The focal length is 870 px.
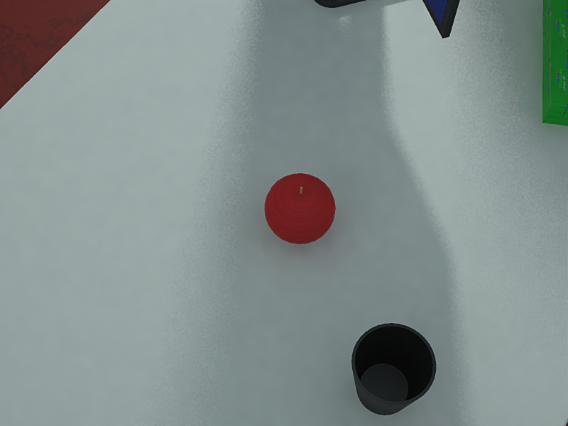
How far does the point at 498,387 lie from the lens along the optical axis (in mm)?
856

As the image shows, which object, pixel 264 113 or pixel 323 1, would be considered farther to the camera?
pixel 323 1

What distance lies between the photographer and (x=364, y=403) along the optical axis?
829 mm

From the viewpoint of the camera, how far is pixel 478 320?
2.912ft

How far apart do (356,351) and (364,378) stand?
0.249 ft

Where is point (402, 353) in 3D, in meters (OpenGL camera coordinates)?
(0.114, -0.135, -0.834)

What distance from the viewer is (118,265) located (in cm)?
90.9

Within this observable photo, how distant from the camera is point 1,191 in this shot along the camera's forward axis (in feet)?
3.109

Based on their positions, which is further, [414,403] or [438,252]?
[438,252]

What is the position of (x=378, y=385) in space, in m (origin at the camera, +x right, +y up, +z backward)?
(0.093, -0.168, -0.850)

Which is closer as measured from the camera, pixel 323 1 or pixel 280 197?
pixel 280 197

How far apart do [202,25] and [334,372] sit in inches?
18.03

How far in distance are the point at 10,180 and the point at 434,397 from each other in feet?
1.661

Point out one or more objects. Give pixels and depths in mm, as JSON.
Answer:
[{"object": "cup", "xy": [392, 368], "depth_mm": 859}]

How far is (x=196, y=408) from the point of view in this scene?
0.840m

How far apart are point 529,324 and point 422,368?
0.479 feet

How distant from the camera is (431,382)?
2.546 feet

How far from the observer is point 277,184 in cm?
89.1
